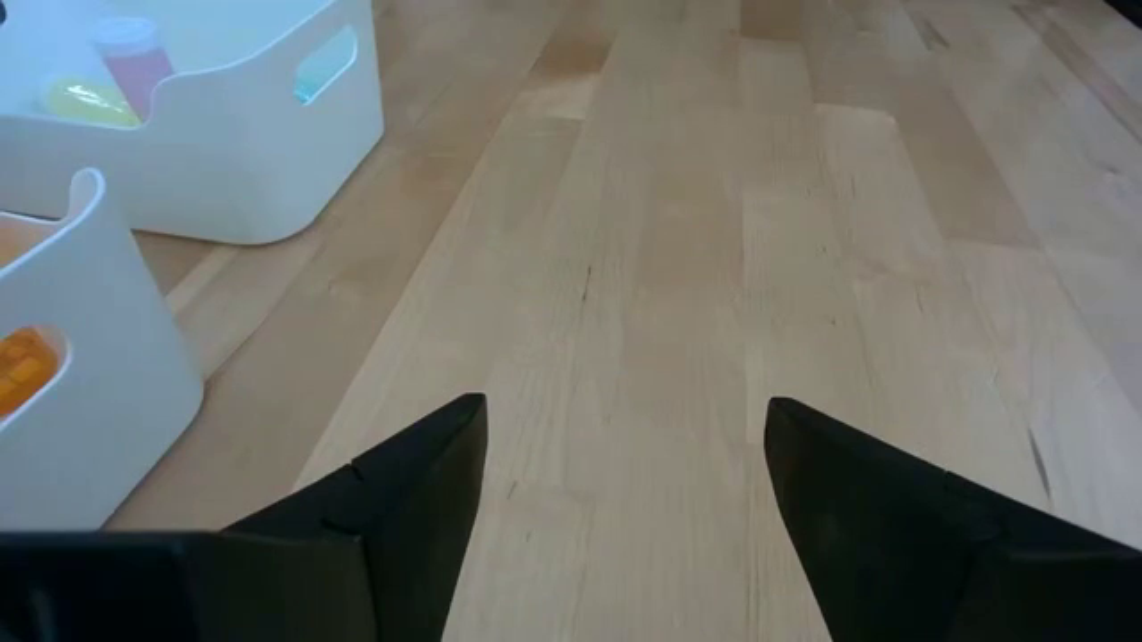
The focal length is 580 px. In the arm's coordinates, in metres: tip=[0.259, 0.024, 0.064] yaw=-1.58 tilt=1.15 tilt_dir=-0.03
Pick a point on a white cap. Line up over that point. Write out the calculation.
White cap: pixel (125, 36)
Where the gripper would land: (601, 585)
Gap right in the image ≈ -0.207 m
Gap up in the image ≈ 0.199 m
Image right, in the arm's axes = (cos(yaw), sin(yaw)) = (cos(-1.58), sin(-1.58)) = (-0.009, -1.000)
Image up, in the arm's axes = (-sin(yaw), cos(yaw)) = (1.000, -0.009)
Move = gap right × image right + gap up × image up = -0.207 × (-0.009, -1.000) + 0.199 × (1.000, -0.009) = (0.201, 0.205) m
New position = tip + move = (0.259, 0.024) + (0.201, 0.205) = (0.460, 0.229) m
Distance to move = √(0.201² + 0.205²) = 0.287 m
Lined up before moving (within 0.02 m)? 0.287 ≥ 0.02, so no
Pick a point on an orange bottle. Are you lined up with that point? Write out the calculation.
Orange bottle: pixel (29, 362)
Where the gripper would land: (601, 585)
Gap right in the image ≈ -0.169 m
Gap up in the image ≈ 0.047 m
Image right, in the arm's axes = (cos(yaw), sin(yaw)) = (cos(-1.58), sin(-1.58)) = (-0.009, -1.000)
Image up, in the arm's axes = (-sin(yaw), cos(yaw)) = (1.000, -0.009)
Move = gap right × image right + gap up × image up = -0.169 × (-0.009, -1.000) + 0.047 × (1.000, -0.009) = (0.049, 0.169) m
New position = tip + move = (0.259, 0.024) + (0.049, 0.169) = (0.308, 0.193) m
Distance to move = √(0.049² + 0.169²) = 0.176 m
Lined up (within 0.02 m)? 0.176 ≥ 0.02, so no
